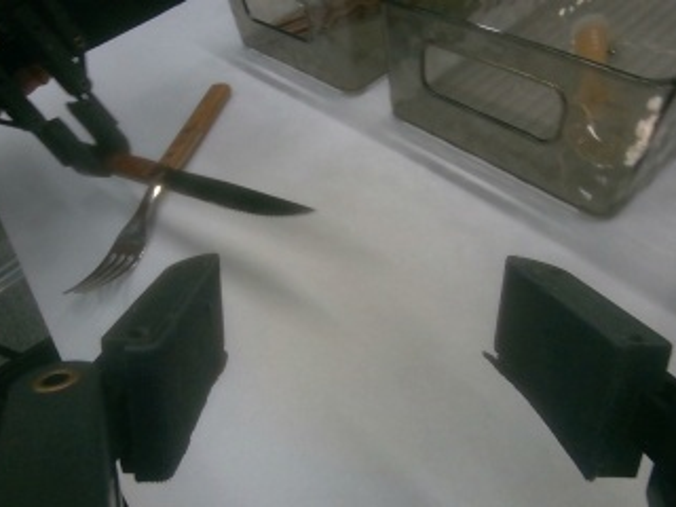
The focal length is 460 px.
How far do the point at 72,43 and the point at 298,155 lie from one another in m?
0.14

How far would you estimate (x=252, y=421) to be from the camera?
19.5 cm

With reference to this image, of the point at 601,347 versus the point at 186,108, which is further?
the point at 186,108

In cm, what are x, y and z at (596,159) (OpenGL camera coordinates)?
(11.4, 4.2, -20.7)

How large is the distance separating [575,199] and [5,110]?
0.975 feet

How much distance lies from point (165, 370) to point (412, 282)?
171 mm

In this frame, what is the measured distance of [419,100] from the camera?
27.5 cm

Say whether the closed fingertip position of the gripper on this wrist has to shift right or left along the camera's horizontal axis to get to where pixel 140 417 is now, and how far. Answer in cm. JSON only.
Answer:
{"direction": "left", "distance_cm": 3.3}

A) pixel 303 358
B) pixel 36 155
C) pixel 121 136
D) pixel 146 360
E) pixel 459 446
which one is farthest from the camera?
pixel 36 155

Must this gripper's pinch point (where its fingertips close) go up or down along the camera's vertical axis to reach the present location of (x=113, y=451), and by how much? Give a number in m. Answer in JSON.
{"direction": "down", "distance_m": 0.018}

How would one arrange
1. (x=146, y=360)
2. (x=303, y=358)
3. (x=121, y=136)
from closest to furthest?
(x=146, y=360) → (x=303, y=358) → (x=121, y=136)

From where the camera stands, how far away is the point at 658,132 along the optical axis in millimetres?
192

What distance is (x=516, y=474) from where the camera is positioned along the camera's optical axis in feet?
0.55

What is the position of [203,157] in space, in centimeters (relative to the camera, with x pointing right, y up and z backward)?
(-9.3, 6.7, -31.4)

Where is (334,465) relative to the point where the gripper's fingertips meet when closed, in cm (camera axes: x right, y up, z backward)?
(-0.5, -7.6, -6.6)

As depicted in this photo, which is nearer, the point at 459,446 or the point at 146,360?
the point at 146,360

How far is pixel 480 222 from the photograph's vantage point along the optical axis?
241 millimetres

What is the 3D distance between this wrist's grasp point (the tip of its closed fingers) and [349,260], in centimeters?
12.7

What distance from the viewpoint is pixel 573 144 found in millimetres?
211

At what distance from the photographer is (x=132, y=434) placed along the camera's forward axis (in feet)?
0.22

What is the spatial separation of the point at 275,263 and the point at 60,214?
16.7cm

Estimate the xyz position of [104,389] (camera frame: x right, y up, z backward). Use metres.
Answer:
(-0.033, -0.019, -0.063)

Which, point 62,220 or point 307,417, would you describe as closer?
point 307,417

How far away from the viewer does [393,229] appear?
0.25m

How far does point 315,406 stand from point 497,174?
0.16 metres

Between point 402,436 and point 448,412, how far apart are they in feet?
0.07

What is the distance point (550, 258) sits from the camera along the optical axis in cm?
22.1
